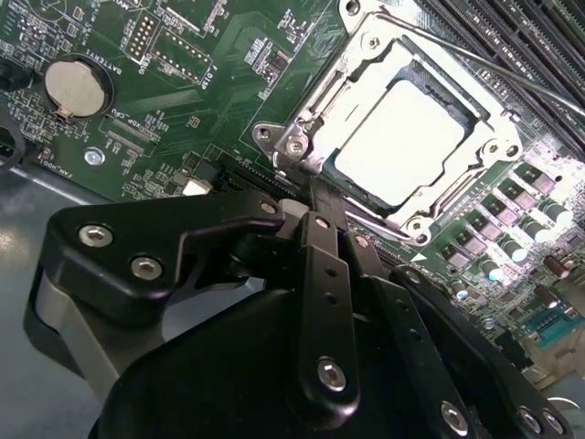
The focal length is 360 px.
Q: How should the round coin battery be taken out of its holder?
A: gently, without bending the contacts
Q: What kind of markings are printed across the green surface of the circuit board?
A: small white labels and outlines
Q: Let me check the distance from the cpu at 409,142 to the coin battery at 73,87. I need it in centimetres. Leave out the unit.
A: 12.9
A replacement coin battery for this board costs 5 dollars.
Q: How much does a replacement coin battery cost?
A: 5 dollars
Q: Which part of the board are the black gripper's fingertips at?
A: The fingertips are at the edge of the metal frame around the CPU socket.
